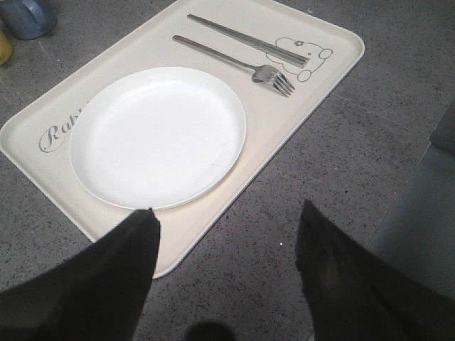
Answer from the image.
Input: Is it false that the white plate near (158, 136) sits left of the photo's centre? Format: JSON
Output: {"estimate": "no"}
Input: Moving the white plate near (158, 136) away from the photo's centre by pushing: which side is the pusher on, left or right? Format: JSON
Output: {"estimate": "right"}
